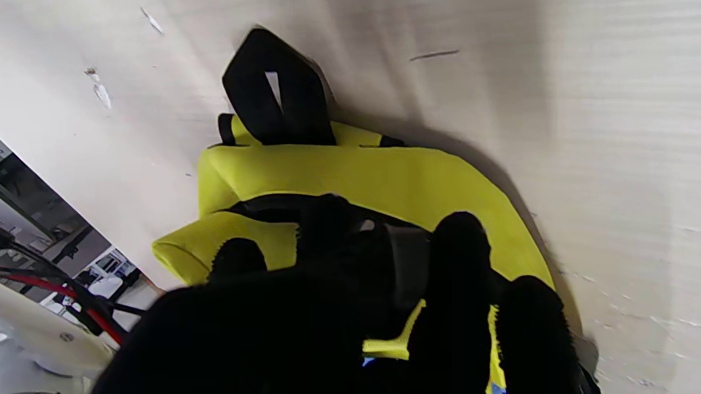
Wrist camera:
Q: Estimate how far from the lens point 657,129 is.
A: The camera is 16.3 cm from point 657,129.
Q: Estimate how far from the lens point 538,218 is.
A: The camera is 22.5 cm from point 538,218.
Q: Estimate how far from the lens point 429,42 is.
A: The camera is 18.4 cm from point 429,42.
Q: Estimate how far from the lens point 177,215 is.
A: The camera is 55.4 cm from point 177,215.
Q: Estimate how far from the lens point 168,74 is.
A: The camera is 30.4 cm from point 168,74.
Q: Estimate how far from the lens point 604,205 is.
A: The camera is 19.7 cm from point 604,205.
